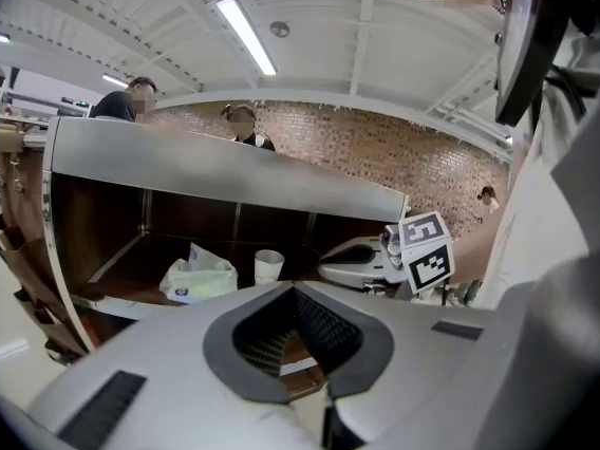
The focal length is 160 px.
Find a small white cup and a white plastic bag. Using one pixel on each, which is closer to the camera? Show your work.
Small white cup: at (268, 266), depth ≈ 34.7 cm
White plastic bag: at (197, 278), depth ≈ 28.8 cm
Compare the depths: 28.8 < 34.7
Closer: white plastic bag
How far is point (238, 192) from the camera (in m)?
0.219
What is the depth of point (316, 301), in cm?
8.1
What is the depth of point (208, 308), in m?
0.067
